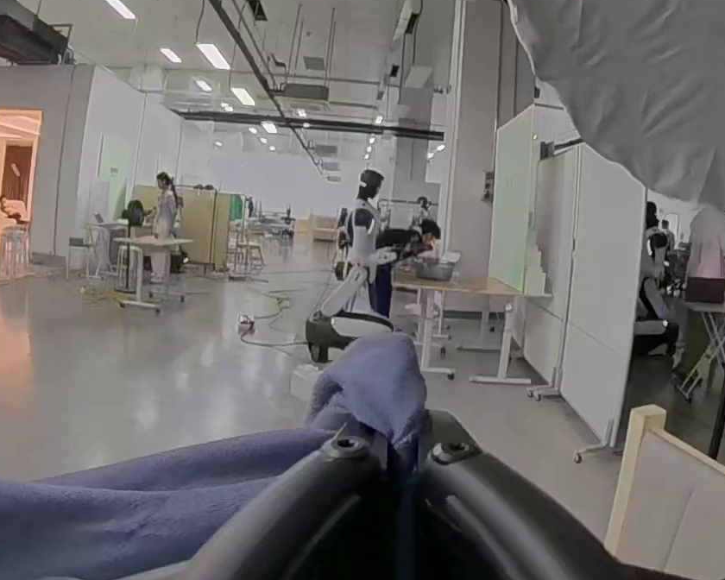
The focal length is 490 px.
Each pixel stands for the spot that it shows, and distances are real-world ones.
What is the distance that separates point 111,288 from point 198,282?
4.179 ft

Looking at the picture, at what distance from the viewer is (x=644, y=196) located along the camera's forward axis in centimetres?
210.0

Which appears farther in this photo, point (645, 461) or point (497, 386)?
point (497, 386)

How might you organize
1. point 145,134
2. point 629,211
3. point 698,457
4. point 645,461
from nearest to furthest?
point 698,457, point 645,461, point 629,211, point 145,134

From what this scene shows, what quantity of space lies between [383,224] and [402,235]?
0.189 meters

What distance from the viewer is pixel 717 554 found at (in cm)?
53.9

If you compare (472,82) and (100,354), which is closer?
(100,354)

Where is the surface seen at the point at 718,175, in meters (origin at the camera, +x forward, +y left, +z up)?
(0.724, -0.655, 0.189)

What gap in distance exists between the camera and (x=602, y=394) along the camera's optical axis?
8.202 ft

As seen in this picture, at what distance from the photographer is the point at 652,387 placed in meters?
3.617

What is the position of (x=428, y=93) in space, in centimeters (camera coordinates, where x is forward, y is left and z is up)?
(686.0, -97.0, 292.2)

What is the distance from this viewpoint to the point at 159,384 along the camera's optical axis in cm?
315.6

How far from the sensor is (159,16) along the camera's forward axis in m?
6.384

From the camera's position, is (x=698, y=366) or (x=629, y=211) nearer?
(x=629, y=211)

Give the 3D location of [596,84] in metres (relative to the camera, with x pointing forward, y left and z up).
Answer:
(0.754, -0.420, 0.360)

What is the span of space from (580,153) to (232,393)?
2833mm

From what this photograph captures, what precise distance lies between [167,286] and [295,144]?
2740 millimetres

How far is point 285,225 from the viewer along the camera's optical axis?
22.902 ft

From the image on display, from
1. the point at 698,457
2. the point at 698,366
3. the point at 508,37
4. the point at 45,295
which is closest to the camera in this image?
the point at 698,457

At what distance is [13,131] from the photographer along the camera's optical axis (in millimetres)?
6054

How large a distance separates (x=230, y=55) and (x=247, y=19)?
0.769 meters

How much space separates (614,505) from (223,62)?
299.49 inches

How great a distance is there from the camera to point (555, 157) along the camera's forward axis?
3507 mm
